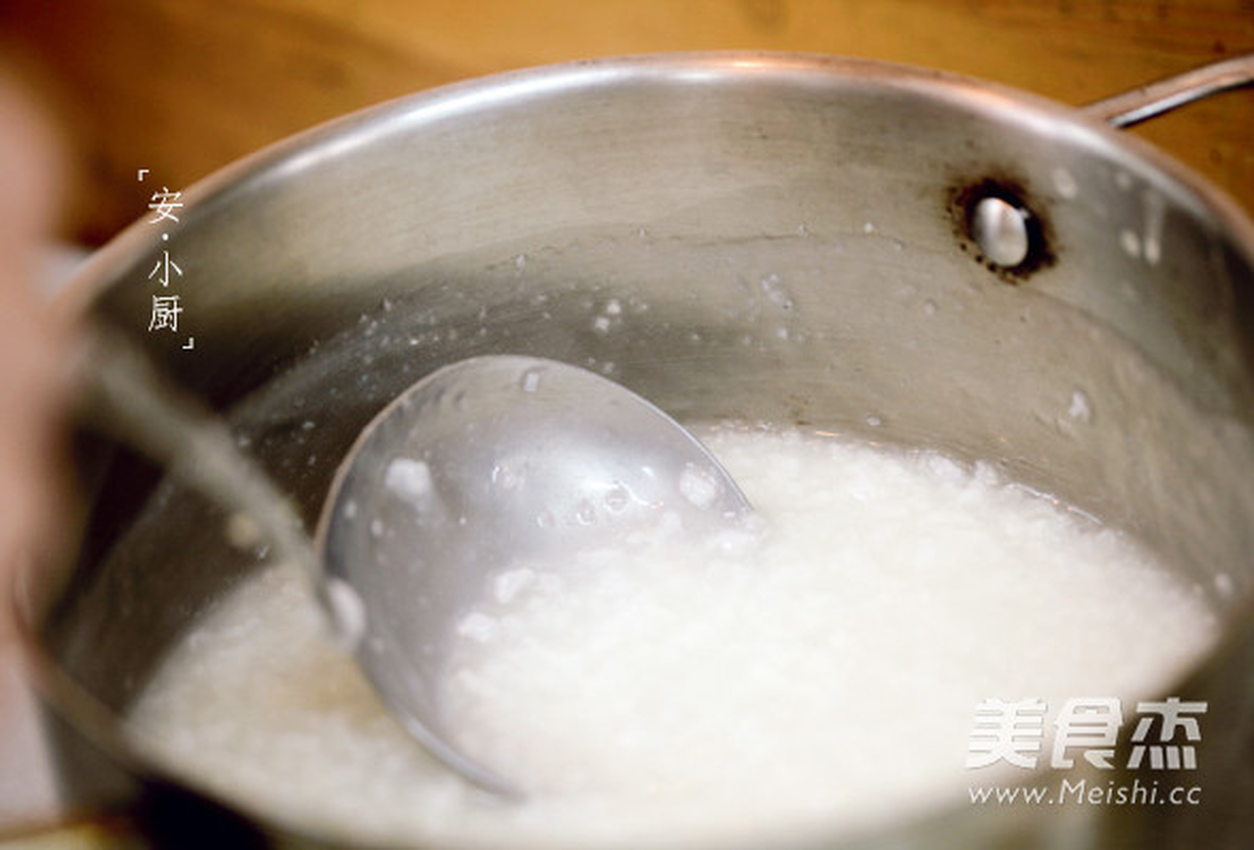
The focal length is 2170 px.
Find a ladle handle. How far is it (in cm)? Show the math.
Position in the image: (183, 440)
Opposite edges: (83, 351), (317, 562)
Apparent span = sqrt((317 - 83)^2 + (562 - 351)^2) = 315 px
Real span: about 6.0 cm
Distance from the camera = focal length * real span / apparent span = 2170 * 6.0 / 315 = 41.3 cm
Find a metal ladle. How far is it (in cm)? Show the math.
Position in the image: (438, 502)
Opposite edges: (88, 413), (744, 515)
Apparent span = sqrt((744 - 88)^2 + (515 - 413)^2) = 664 px
Real span: about 13.0 cm
Distance from the camera = focal length * real span / apparent span = 2170 * 13.0 / 664 = 42.5 cm
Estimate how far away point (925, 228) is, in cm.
43.2
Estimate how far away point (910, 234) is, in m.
0.435
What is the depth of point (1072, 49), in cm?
48.3
